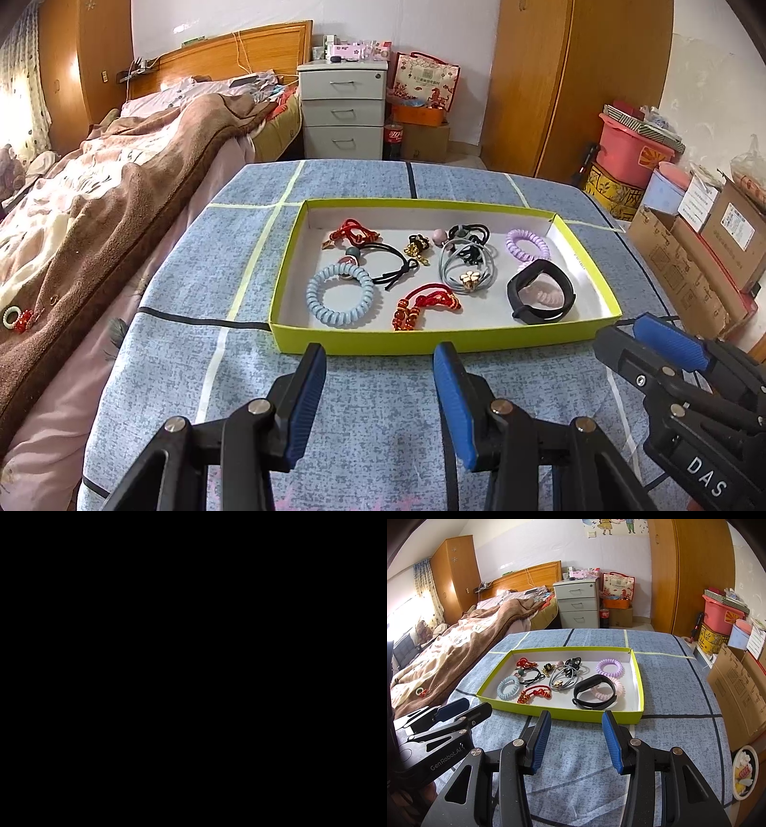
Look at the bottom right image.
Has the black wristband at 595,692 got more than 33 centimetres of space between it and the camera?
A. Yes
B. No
B. No
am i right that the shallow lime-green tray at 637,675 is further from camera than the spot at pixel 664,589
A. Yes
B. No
B. No
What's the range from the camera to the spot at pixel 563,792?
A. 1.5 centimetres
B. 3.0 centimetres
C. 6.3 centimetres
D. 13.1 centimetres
D. 13.1 centimetres
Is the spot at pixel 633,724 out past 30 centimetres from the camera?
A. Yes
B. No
B. No
